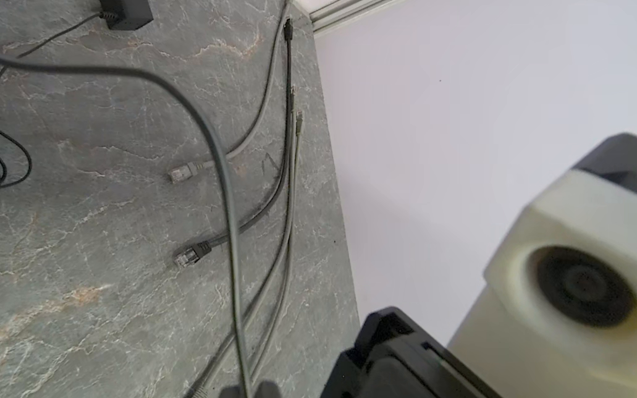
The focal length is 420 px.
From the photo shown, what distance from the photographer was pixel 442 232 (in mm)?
771

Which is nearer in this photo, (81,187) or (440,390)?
(440,390)

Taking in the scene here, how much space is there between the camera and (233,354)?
0.41m

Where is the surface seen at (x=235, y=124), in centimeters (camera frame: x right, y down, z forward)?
(-10.1, -8.4, 48.7)

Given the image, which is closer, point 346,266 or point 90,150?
point 90,150

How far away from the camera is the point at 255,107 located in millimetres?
537

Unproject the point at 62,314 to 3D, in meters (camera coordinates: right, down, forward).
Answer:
(-0.170, 0.072, 0.254)

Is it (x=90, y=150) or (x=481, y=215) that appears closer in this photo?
(x=90, y=150)

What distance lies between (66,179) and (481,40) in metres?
0.70

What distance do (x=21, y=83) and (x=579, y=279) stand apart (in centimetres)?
30.7

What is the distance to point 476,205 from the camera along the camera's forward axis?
755 mm

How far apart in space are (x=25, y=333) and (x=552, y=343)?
265 mm

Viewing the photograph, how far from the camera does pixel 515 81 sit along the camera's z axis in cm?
73.7

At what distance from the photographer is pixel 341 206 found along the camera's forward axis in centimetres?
82.3

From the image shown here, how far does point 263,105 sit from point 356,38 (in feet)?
1.17

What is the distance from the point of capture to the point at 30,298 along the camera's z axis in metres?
0.24

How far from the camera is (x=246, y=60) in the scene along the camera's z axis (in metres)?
0.54

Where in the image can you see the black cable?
(220, 142)
